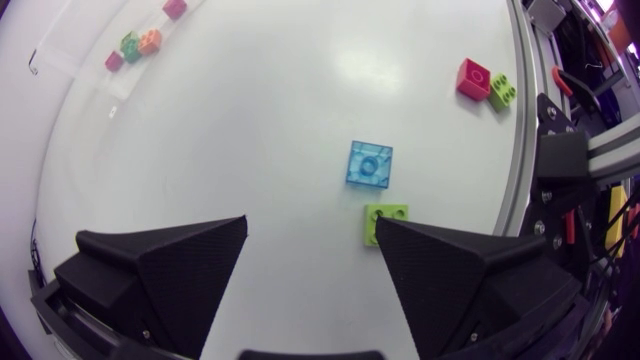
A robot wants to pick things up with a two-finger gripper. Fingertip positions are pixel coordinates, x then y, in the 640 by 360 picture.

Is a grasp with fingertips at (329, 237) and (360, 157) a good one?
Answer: No

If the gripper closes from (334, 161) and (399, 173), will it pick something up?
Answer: Yes

